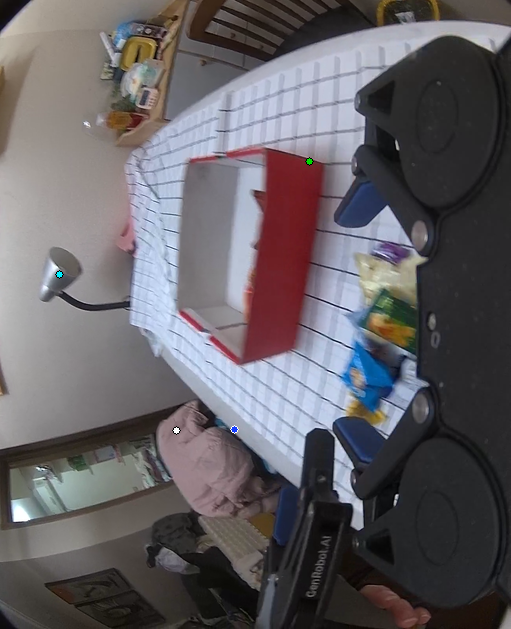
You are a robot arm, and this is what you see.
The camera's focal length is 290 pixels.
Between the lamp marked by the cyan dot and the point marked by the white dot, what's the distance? about 81.8 centimeters
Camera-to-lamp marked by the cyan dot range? about 71.1 centimeters
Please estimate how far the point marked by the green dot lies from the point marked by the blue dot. about 57.6 centimeters
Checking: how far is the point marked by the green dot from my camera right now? about 33.0 centimeters
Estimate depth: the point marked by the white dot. about 118.9 centimeters
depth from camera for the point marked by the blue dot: about 65.5 centimeters
